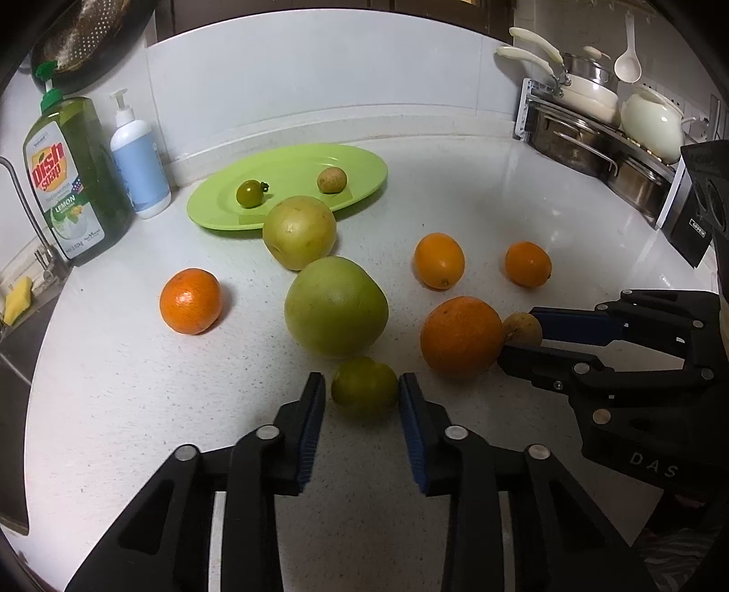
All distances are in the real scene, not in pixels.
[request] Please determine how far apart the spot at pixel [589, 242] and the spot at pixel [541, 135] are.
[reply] 39.3 cm.
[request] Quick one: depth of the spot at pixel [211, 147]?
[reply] 32.8 cm.
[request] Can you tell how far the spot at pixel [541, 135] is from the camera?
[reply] 43.0 cm.
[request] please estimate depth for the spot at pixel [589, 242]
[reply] 22.8 cm.
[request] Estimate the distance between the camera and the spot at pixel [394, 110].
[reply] 40.2 cm.
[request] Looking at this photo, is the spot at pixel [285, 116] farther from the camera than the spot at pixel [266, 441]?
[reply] Yep.
